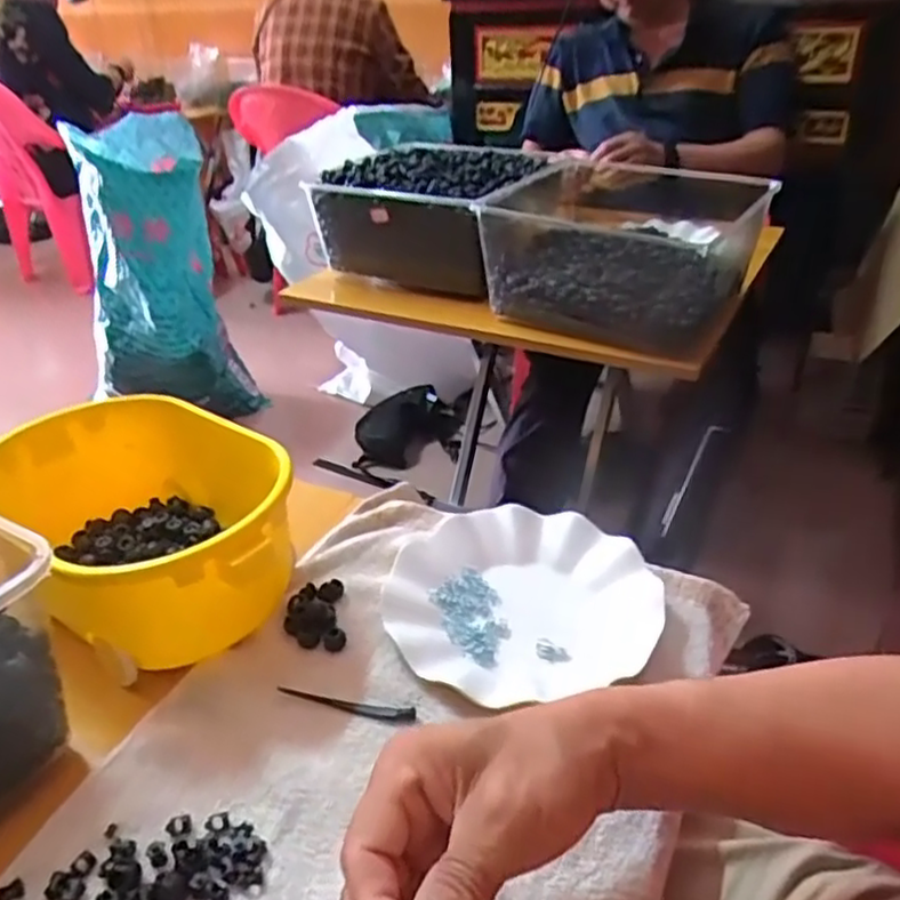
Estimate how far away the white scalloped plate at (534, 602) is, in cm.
54.7
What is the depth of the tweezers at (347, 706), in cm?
46.9
